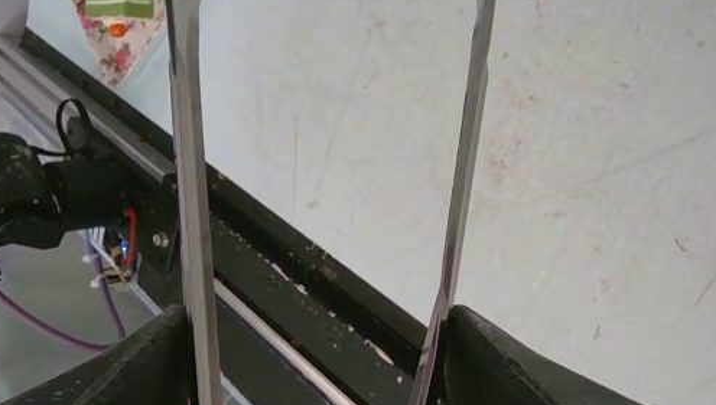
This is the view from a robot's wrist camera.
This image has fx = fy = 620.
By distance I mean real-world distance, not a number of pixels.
**Question:** The point at [305, 234] from the point at [407, 71], distance?
**Answer:** About 134 millimeters

**Question:** Compute the norm of the vector from the point at [622, 343] to the point at [251, 74].
**Answer:** About 294 millimeters

**Question:** In the actual world, the point at [10, 261] is how far from the point at [133, 356]?
**Answer:** About 776 millimeters

